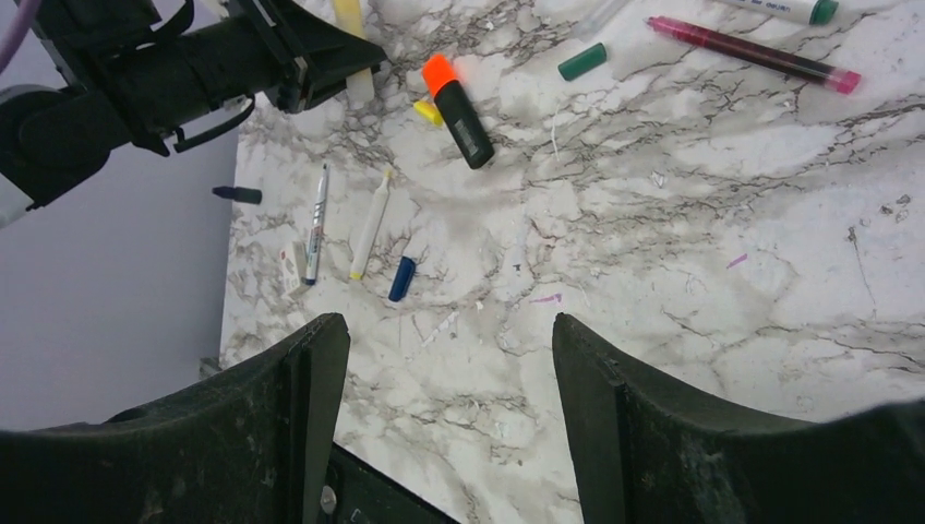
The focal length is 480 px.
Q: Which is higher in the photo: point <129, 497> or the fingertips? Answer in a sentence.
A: In the photo, the fingertips appear higher than point <129, 497>.
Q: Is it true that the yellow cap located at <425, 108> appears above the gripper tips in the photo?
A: Yep.
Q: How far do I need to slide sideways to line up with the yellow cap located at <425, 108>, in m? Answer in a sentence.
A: The sideways correction needed to align the end effector with the yellow cap located at <425, 108> is 0.028 metres to the left.
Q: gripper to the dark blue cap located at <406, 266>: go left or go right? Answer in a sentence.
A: In this image, the dark blue cap located at <406, 266> sits on the gripper's left.
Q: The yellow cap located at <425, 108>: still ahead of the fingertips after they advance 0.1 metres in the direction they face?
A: Yep
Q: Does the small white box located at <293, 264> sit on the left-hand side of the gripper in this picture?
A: Yep
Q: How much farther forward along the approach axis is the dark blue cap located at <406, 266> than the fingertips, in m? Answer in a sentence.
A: The approach-axis offset between the TCP and the dark blue cap located at <406, 266> is 0.187 metres.
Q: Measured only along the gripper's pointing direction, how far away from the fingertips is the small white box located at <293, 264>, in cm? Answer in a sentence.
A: To be level with the small white box located at <293, 264>, the gripper must still advance 26.1 centimetres.
